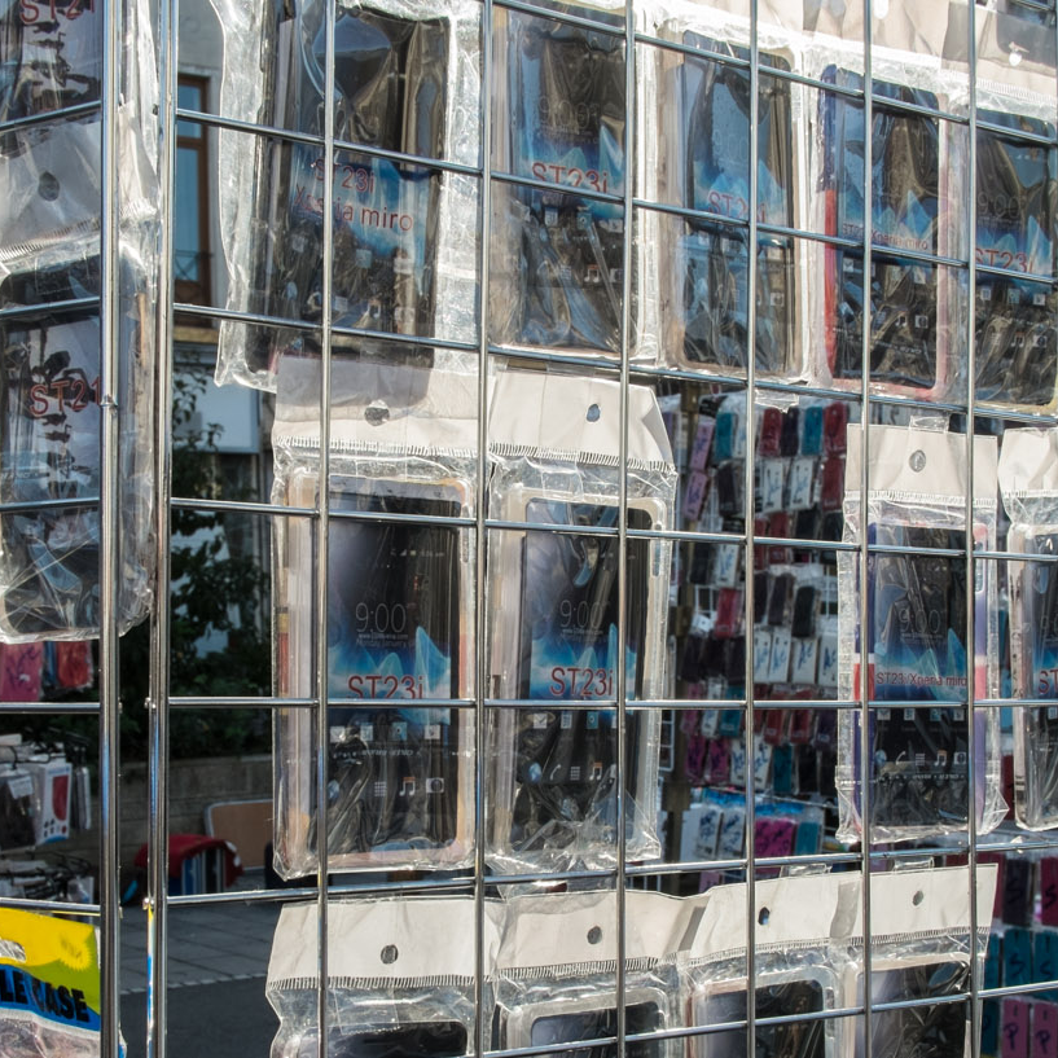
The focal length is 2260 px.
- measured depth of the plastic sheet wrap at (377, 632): 94.6 centimeters
